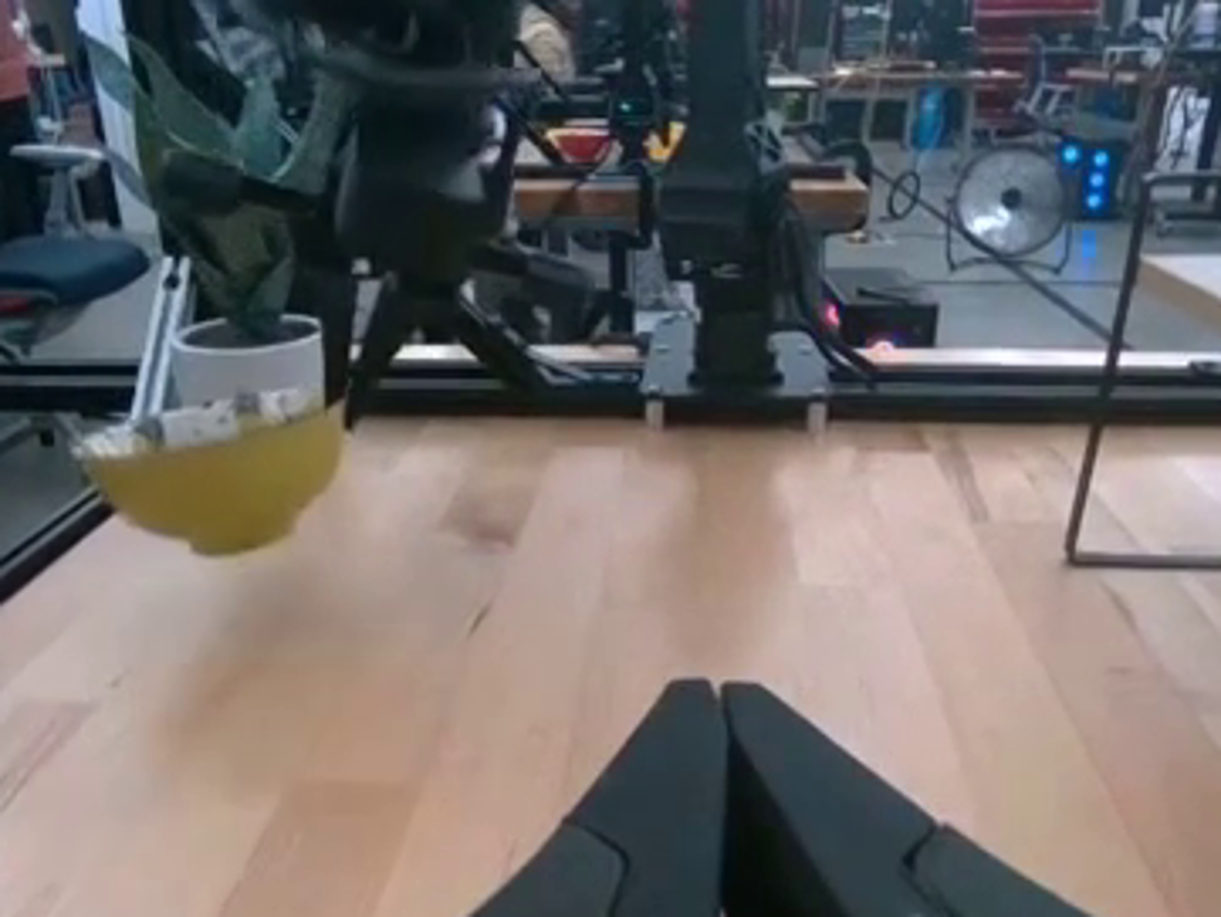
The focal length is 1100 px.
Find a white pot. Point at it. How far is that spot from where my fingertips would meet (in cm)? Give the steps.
Where the fingertips would meet: pixel (719, 756), depth: about 10.9 cm
White pot: pixel (221, 367), depth: about 64.8 cm
Forward = object depth - fingertip depth = 64.8 - 10.9 = 53.9 cm
Right of the fingertips: about -24.3 cm
Down from the fingertips: about -13.9 cm
Total distance = sqrt(forward^2 + right^2 + down^2) = sqrt(53.9^2 + (-24.3)^2 + (-13.9)^2) = 60.7 cm
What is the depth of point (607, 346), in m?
0.847
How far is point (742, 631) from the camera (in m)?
0.510
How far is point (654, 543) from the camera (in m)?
0.589
